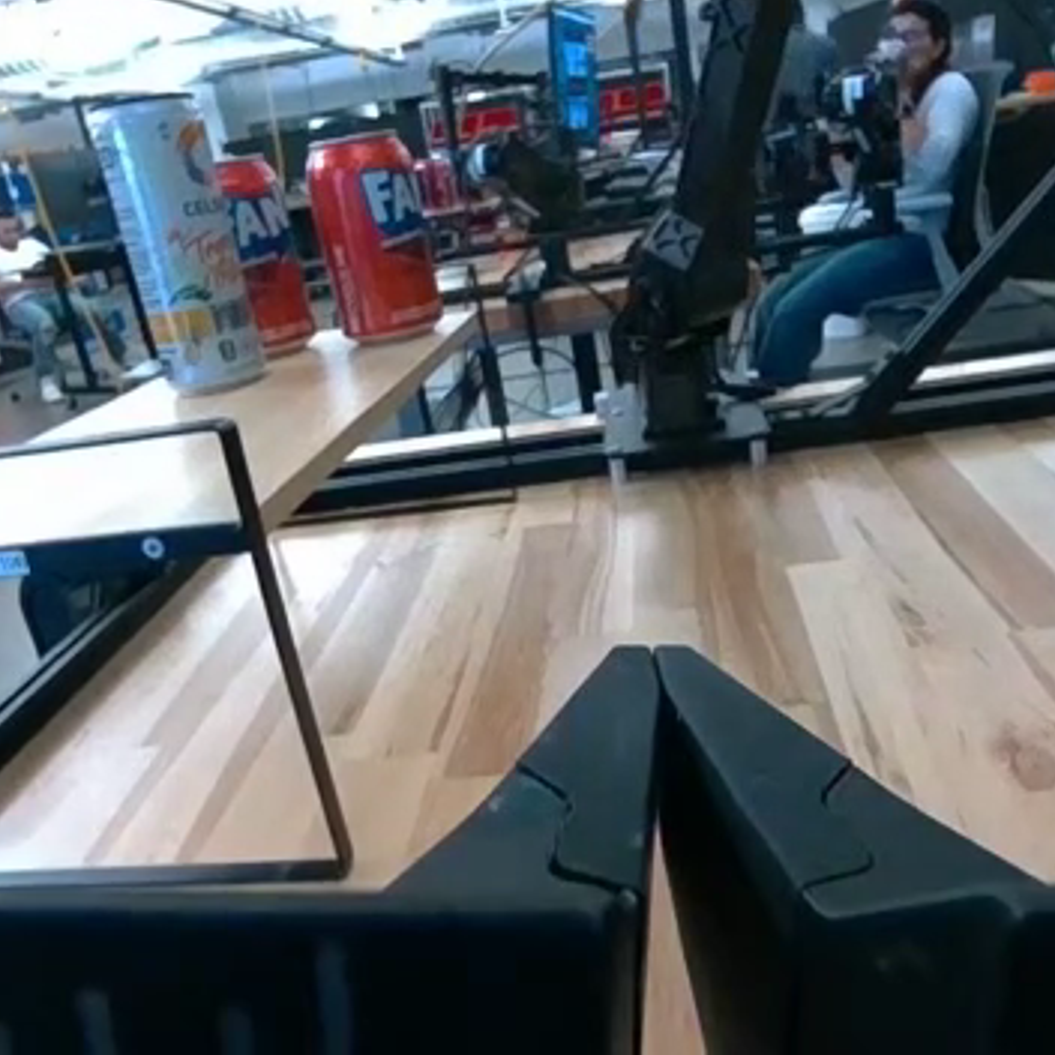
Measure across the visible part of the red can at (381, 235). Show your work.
Actual size ≈ 6.4 cm
Edges: (324, 248), (426, 225)
Size in the image = √((426 - 324)² + (248 - 225)²) = 105 px
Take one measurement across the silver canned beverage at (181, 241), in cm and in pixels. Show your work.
Actual size ≈ 5.3 cm
Edges: (130, 257), (228, 227)
Size in the image = √((228 - 130)² + (257 - 227)²) = 102 px
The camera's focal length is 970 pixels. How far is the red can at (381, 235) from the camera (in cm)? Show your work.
Depth = focal length × actual size / size in the image = 970 × 6.4 / 105 = 59.1 cm
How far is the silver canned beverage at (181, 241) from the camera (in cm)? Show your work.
Depth = focal length × actual size / size in the image = 970 × 5.3 / 102 = 50.4 cm
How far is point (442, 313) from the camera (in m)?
0.65
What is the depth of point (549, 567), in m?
0.62
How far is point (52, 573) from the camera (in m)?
0.34
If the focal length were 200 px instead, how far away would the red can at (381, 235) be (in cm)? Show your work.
Depth = focal length × actual size / size in the image = 200 × 6.4 / 105 = 12.2 cm
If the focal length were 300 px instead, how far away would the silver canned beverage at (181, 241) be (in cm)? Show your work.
Depth = focal length × actual size / size in the image = 300 × 5.3 / 102 = 15.6 cm
